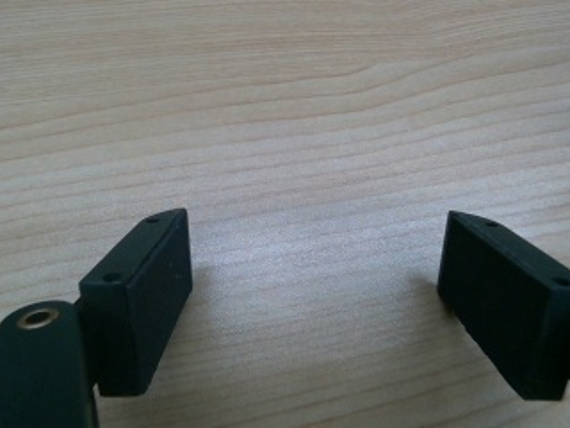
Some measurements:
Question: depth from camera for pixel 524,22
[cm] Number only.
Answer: 16.7

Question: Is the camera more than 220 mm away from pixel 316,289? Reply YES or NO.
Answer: NO

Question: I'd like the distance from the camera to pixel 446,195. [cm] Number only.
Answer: 12.4

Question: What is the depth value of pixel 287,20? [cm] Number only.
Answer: 16.4

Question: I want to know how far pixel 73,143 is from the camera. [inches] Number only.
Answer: 5.2

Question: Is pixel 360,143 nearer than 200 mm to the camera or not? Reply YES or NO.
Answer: YES

